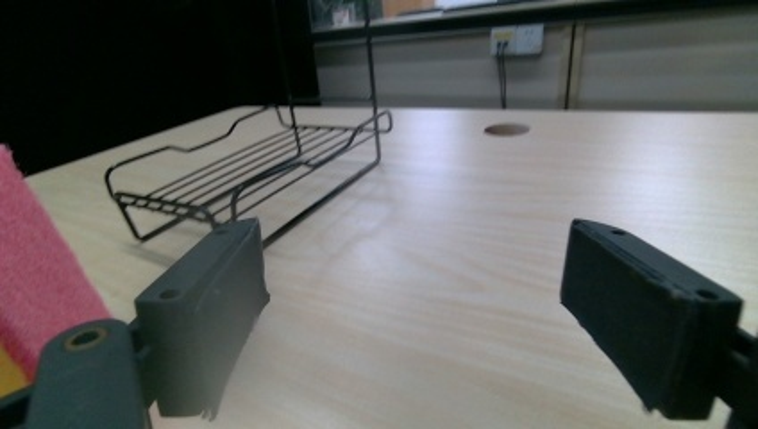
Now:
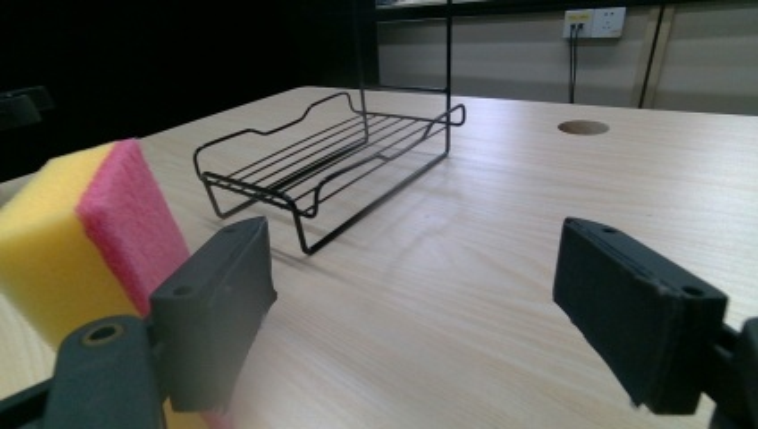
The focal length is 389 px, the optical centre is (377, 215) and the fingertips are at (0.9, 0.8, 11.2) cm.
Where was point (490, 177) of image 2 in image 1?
[420, 180]
